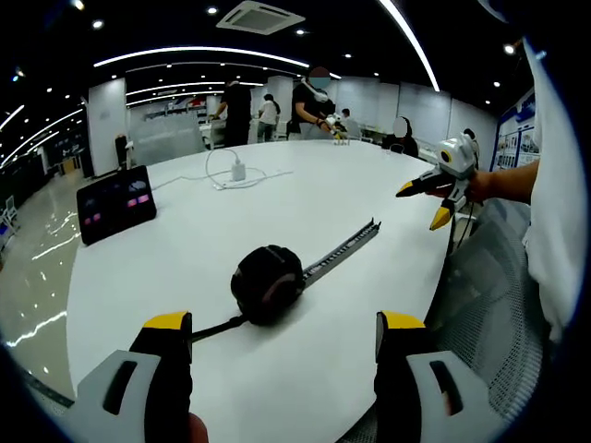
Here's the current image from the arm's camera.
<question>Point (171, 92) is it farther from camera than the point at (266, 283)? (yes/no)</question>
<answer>yes</answer>
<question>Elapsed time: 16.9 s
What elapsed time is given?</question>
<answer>16.9 s</answer>
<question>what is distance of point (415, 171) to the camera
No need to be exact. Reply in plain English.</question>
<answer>Measured from the camera, point (415, 171) is 41 inches away.</answer>
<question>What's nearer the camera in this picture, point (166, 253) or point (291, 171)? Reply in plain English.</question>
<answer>Looking at point (166, 253) and point (291, 171), what sits nearer the lens is point (166, 253).</answer>
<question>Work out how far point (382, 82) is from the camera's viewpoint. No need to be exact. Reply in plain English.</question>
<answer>Looking through the camera, point (382, 82) is about 171 inches away.</answer>
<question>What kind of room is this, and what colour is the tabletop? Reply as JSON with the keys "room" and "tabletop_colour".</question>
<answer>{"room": "office or lab", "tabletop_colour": "white"}</answer>
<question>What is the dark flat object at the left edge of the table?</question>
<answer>a black tablet-like device with a screen</answer>
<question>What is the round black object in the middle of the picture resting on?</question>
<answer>the table</answer>
